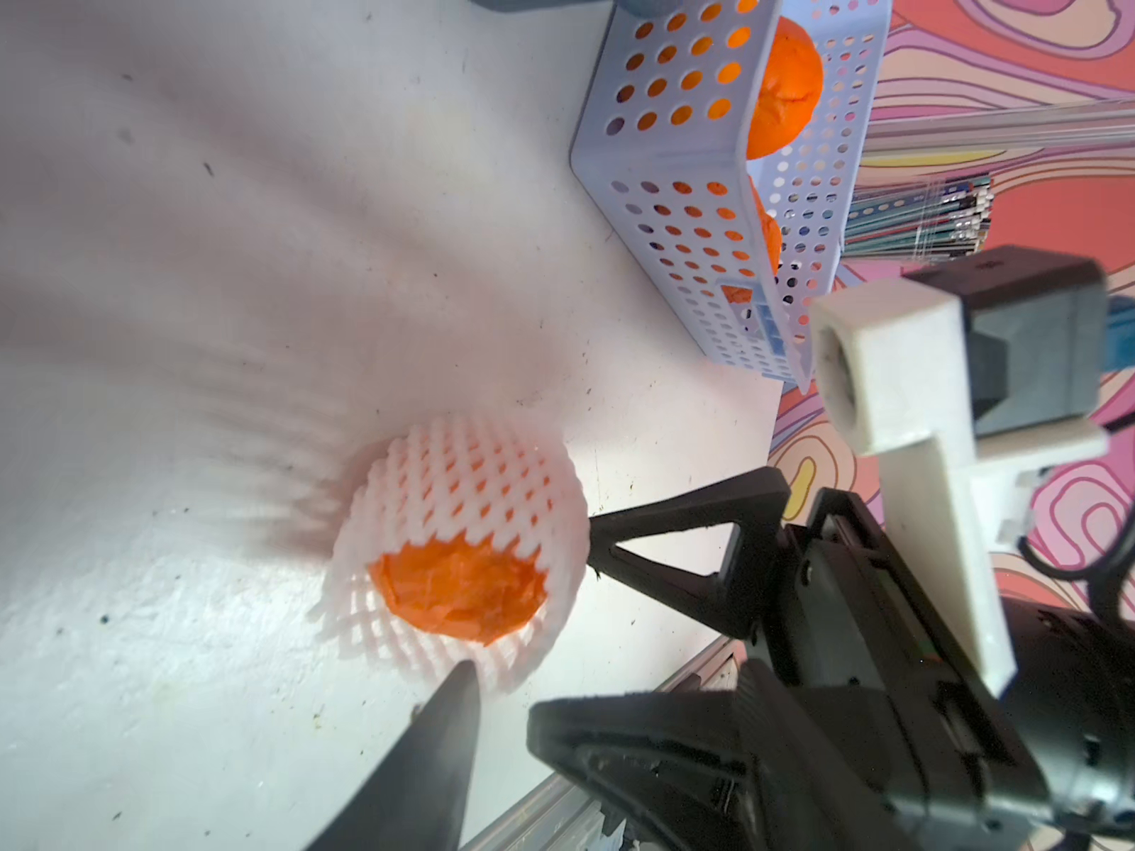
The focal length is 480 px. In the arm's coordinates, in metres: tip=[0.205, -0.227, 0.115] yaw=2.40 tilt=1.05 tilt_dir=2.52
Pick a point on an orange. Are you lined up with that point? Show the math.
Orange: pixel (467, 592)
Going straight down, the gripper lands at: (394, 575)
Offset right in the image ≈ 0.011 m
Offset up in the image ≈ -0.006 m
Image right, in the arm's axes = (cos(yaw), sin(yaw)) = (cos(2.40), sin(2.40)) = (-0.737, 0.675)
Image up, in the arm's axes = (-sin(yaw), cos(yaw)) = (-0.675, -0.737)
Move = offset right * image right + offset up * image up = 0.011 * (-0.737, 0.675) + (-0.006) * (-0.675, -0.737) = (-0.004, 0.012) m
Goal = tip + move = (0.205, -0.227) + (-0.004, 0.012) = (0.201, -0.215) m
Length of the move = sqrt((-0.004)^2 + 0.012^2) = 0.013 m
Lined up (within 0.02 m)? 0.013 < 0.02, so yes
